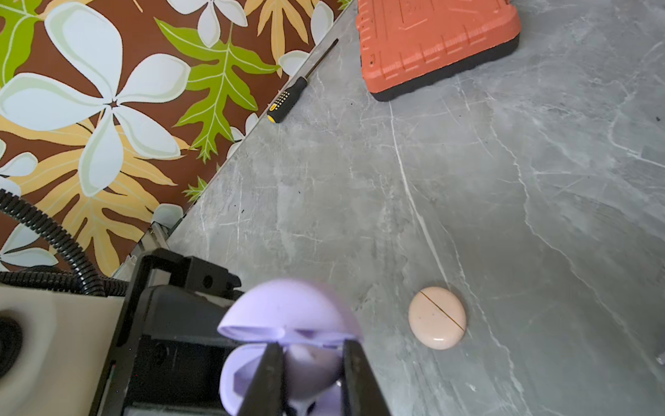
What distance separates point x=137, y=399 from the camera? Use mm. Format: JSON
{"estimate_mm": 140}
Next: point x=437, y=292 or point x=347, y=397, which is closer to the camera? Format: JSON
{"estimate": "point x=347, y=397"}
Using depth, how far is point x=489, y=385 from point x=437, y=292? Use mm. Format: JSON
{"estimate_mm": 75}
